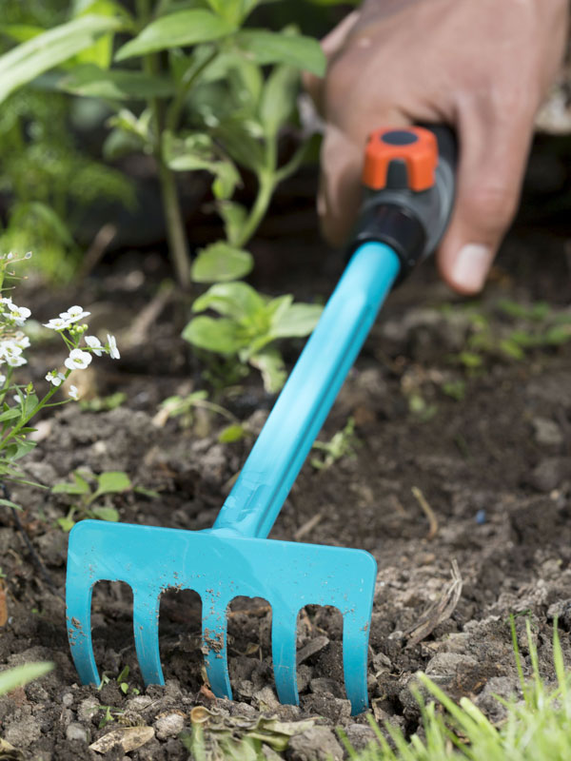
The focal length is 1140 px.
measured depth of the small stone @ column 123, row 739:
32.4 centimeters
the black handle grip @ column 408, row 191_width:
3.6 centimeters
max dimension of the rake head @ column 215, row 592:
8.9 centimeters
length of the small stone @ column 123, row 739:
1.9 centimeters
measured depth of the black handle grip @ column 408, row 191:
45.6 centimeters
